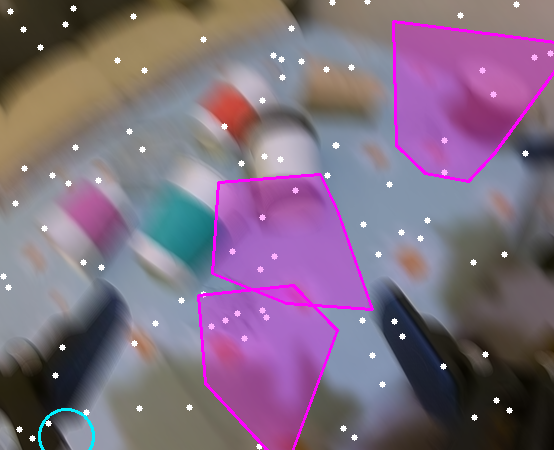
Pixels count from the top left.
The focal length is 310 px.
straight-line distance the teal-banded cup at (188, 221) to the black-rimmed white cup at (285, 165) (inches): 4
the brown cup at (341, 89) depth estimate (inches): 13
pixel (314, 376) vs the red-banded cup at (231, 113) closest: pixel (314, 376)
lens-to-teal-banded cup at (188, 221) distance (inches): 10
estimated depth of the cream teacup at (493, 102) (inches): 11
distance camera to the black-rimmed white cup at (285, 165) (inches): 10
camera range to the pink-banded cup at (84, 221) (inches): 10
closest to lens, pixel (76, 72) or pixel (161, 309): pixel (161, 309)
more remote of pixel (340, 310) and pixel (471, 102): pixel (471, 102)
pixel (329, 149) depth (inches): 14
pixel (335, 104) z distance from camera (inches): 14
